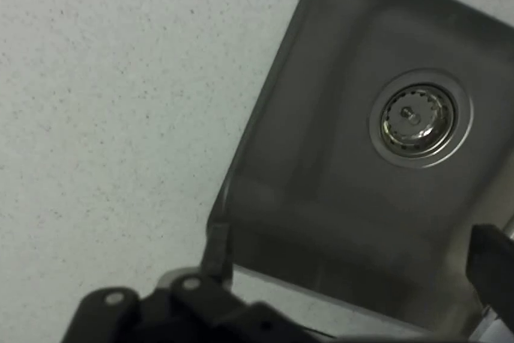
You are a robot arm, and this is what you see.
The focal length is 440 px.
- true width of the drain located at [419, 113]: 0.084 m
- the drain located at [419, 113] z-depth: 0.505 m
